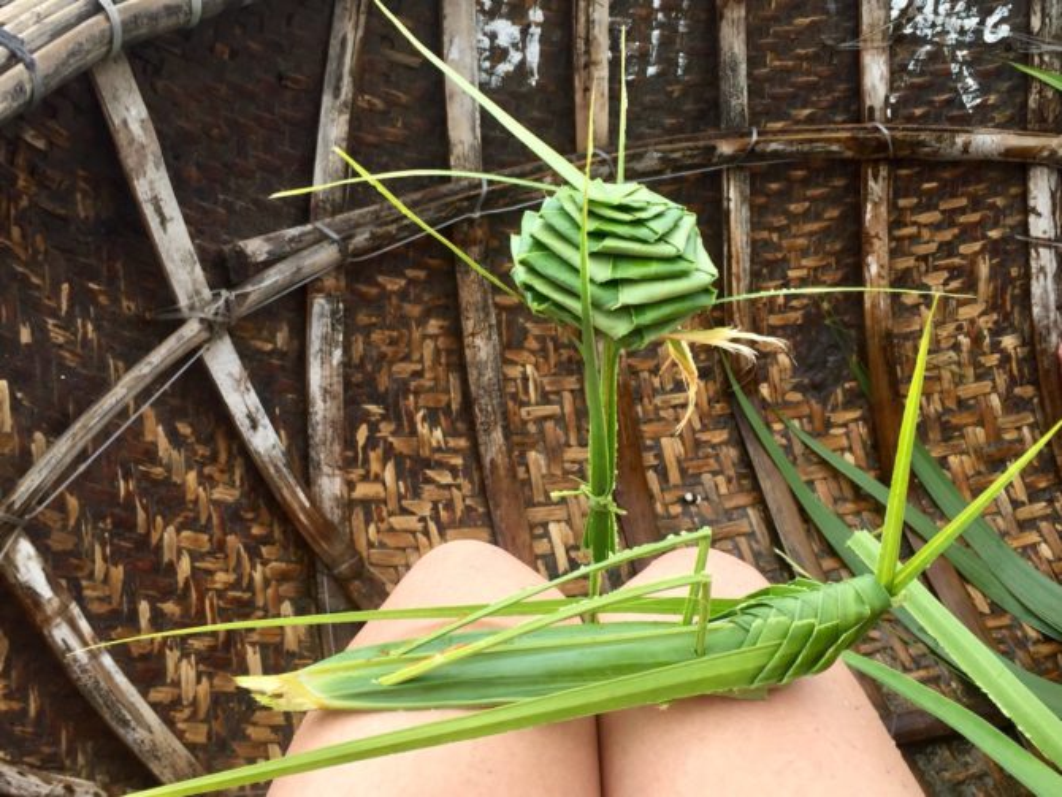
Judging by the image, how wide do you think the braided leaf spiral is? Approx. 8.5 cm.
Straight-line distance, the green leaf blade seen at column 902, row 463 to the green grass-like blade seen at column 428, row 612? Approx. 20.3 cm.
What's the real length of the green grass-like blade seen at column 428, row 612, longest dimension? Approx. 27.6 cm.
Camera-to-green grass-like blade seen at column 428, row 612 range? Approx. 63.6 cm.
